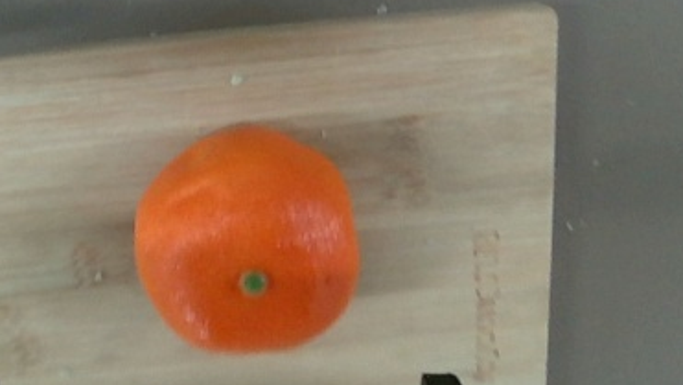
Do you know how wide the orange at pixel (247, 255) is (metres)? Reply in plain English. The real-world width of the orange at pixel (247, 255) is close to 0.069 metres.
